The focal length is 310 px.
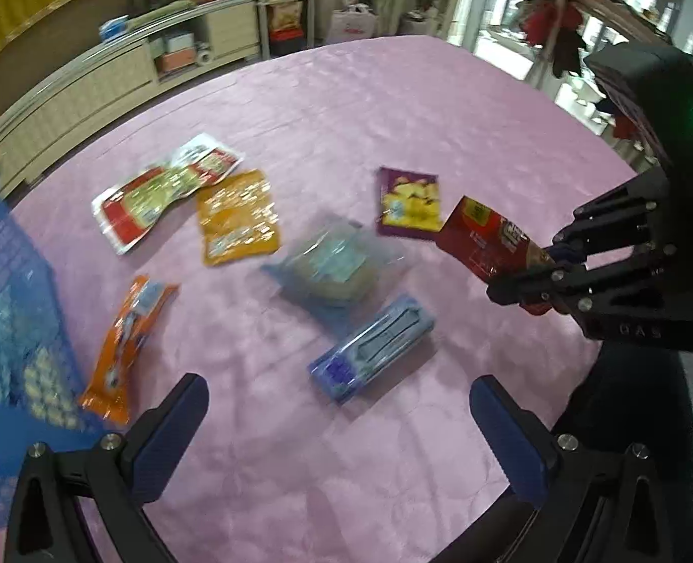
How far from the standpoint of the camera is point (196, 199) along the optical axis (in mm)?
233

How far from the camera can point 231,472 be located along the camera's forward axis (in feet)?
0.468

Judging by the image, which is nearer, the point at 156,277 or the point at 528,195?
the point at 156,277

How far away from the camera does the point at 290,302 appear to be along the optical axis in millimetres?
197

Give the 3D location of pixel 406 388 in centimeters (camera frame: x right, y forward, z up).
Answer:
(3.6, 17.5, -6.4)

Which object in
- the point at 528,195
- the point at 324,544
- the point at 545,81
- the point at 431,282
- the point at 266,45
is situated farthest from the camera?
the point at 266,45

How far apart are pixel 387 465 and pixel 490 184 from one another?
259mm

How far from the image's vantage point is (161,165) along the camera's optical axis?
0.242m

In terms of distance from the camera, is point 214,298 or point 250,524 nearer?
point 250,524

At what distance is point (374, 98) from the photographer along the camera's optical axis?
32.5 centimetres

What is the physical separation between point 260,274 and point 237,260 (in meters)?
0.021

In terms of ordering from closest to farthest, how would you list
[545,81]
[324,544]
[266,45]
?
[324,544]
[545,81]
[266,45]

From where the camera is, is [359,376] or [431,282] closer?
[359,376]

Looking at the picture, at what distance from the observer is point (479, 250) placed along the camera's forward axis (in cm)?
14.9

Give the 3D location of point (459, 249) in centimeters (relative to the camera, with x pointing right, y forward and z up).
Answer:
(6.0, 15.4, 1.7)

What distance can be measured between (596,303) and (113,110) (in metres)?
1.619

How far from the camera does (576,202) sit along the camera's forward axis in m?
0.279

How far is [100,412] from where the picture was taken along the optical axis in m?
0.125

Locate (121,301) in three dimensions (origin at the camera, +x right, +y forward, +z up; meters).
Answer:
(-0.167, 0.185, -0.015)

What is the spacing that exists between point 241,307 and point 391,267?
0.346 ft

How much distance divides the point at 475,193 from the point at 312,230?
155 millimetres

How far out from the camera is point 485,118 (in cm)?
33.4

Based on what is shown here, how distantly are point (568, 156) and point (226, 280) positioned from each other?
456 mm
